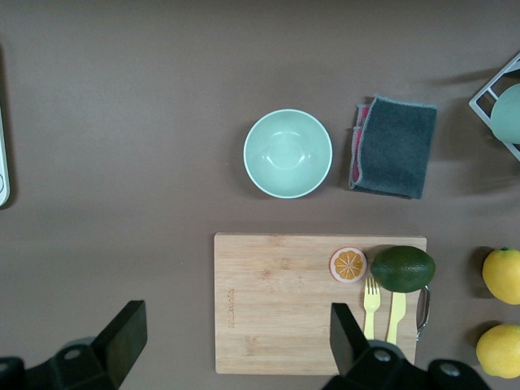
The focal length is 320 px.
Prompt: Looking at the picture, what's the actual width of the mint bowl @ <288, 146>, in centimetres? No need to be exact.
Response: Maybe 12 centimetres.

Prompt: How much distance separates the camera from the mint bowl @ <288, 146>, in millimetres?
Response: The mint bowl @ <288, 146> sits about 461 millimetres away.

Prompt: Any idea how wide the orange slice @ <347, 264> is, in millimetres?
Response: 58 millimetres, roughly.

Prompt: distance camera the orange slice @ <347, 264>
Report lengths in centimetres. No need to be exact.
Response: Approximately 48 centimetres.

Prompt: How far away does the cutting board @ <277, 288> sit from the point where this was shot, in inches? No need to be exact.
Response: Roughly 19 inches from the viewpoint.

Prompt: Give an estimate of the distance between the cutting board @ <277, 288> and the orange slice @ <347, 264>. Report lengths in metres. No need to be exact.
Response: It's about 0.12 metres.

